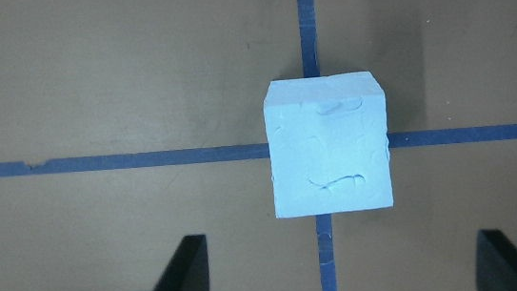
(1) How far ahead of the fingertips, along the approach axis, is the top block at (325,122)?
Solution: In the pointing direction, the distance still to close between the jaws and the top block at (325,122) is 5.6cm.
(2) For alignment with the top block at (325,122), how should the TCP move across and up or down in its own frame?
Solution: The sideways and vertical offset from the gripper's axis to the top block at (325,122) is 0.3cm left and 3.2cm up.
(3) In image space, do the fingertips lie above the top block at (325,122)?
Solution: No.
